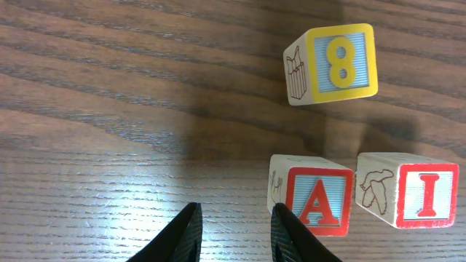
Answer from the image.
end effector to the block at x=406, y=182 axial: 12 mm
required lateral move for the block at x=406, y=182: right
